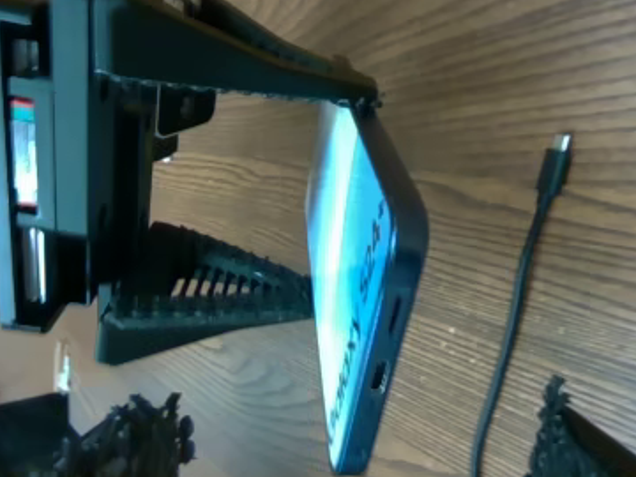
Operator question: how far should I jog the arm left/right and up/down to center on the phone at (382, 287)? Use centimeters.
Move 0.5 centimeters right and 1.2 centimeters up.
Compute the distance along the gripper's forward axis from the finger tips to the phone at (382, 287). Use centimeters.
2.6 centimeters.
